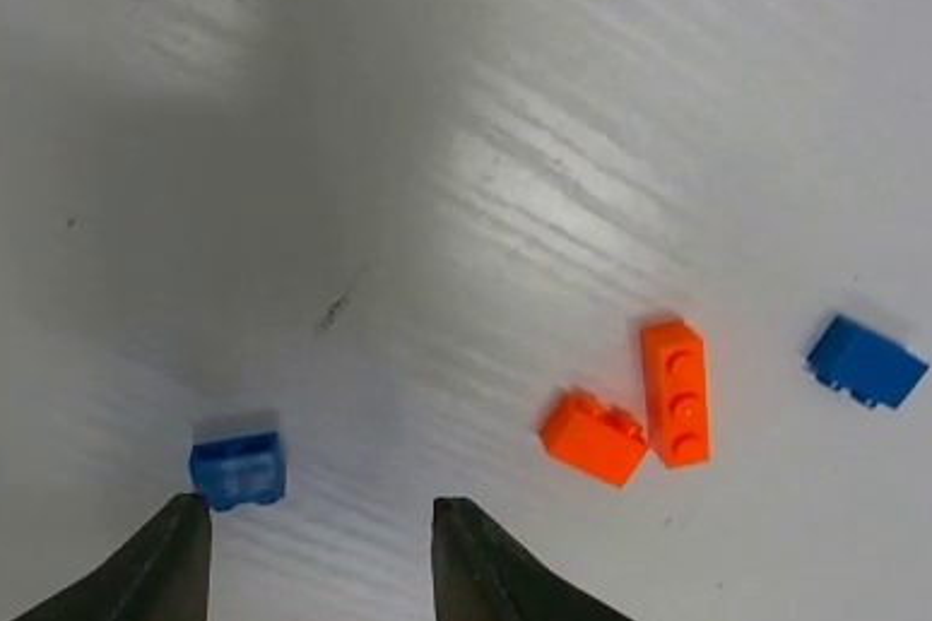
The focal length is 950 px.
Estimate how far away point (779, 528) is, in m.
0.181
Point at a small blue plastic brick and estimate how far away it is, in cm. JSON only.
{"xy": [860, 362], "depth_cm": 16.2}
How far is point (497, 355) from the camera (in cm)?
16.5
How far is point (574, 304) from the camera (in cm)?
16.1
